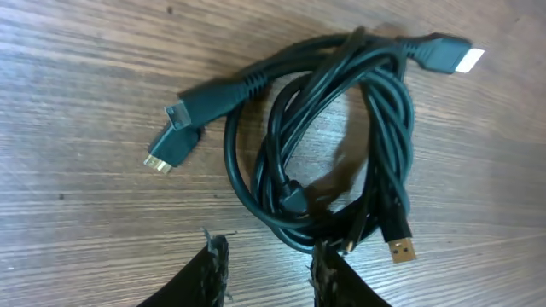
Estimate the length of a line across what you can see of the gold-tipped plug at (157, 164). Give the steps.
Real size ≈ 1.2 cm
Edges: (146, 159), (169, 170)
Size in pixels = √((169 - 146)² + (170 - 159)²) = 25 px
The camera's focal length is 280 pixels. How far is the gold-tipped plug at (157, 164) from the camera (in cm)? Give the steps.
Depth = focal length × real size / size in pixels = 280 × 1.2 / 25 = 13.4 cm
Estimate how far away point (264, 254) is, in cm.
17.6
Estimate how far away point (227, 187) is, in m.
0.151
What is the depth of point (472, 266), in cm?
31.4
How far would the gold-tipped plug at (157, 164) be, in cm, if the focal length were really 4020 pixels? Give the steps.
Depth = focal length × real size / size in pixels = 4020 × 1.2 / 25 = 193.0 cm
